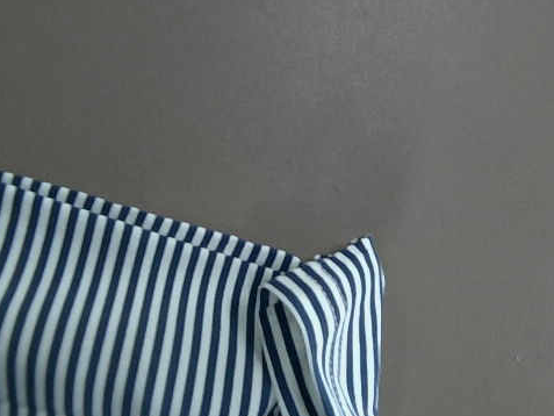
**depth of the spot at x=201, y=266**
About 19.5 cm

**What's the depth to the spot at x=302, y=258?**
About 20.9 cm

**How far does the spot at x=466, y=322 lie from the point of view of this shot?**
About 22.4 cm

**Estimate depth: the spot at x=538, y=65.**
About 23.2 cm

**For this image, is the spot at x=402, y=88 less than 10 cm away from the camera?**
No

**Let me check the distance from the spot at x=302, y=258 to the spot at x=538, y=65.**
About 13.2 cm

